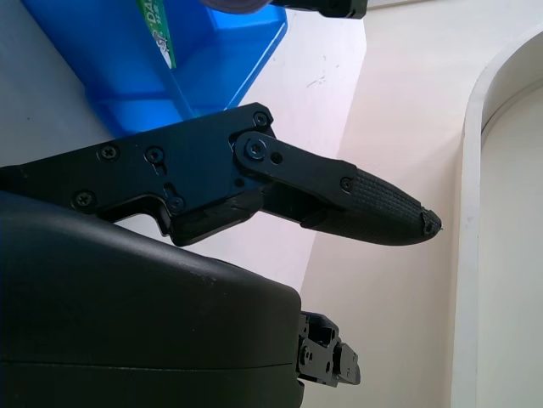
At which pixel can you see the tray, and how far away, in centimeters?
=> [212, 60], 25.8 centimetres
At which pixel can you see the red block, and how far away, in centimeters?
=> I can't answer that: there isn't a red block in the photo.
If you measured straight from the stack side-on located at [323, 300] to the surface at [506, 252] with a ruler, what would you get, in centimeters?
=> I don't see any stack side-on in this image.
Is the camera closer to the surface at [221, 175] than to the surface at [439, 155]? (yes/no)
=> yes
